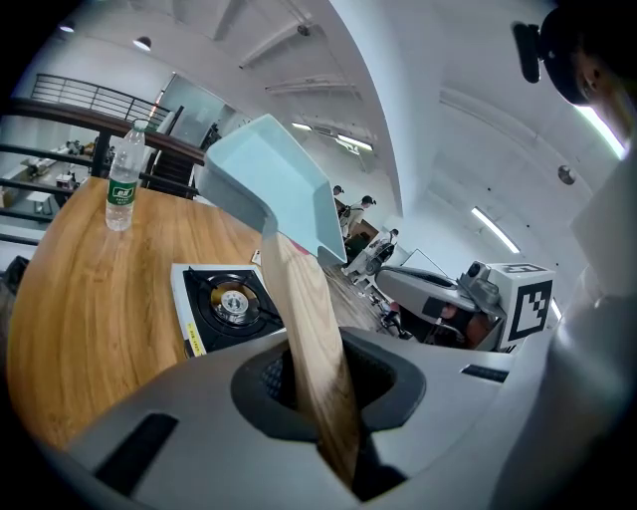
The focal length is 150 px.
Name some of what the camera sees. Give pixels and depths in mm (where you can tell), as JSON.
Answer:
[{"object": "handle", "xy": [314, 330]}, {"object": "white single-burner stove", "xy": [224, 304], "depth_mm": 302}, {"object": "pan", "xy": [274, 185], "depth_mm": 180}]

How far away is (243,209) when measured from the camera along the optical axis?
0.112 m

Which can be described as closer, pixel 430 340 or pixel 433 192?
pixel 430 340

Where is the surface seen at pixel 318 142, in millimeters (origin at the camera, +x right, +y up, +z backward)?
(-60, 4442, -5258)

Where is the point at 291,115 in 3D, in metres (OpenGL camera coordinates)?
(-1.109, 5.417, -4.604)

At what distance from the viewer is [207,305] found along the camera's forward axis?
0.888 ft

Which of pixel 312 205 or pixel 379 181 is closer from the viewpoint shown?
pixel 312 205

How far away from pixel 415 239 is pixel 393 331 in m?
2.370

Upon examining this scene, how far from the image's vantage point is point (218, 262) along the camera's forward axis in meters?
0.484

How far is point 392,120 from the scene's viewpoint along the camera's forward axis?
43.80 inches

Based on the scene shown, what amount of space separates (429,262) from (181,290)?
435.0 cm

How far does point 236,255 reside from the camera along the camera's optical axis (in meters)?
0.582

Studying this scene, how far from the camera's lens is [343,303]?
2.545m

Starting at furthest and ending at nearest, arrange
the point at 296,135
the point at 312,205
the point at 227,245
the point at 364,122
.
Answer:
the point at 296,135 → the point at 364,122 → the point at 227,245 → the point at 312,205

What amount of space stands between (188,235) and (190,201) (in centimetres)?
29.5

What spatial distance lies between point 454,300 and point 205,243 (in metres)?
0.695

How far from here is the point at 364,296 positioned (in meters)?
3.381

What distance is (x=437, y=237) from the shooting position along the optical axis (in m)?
3.289
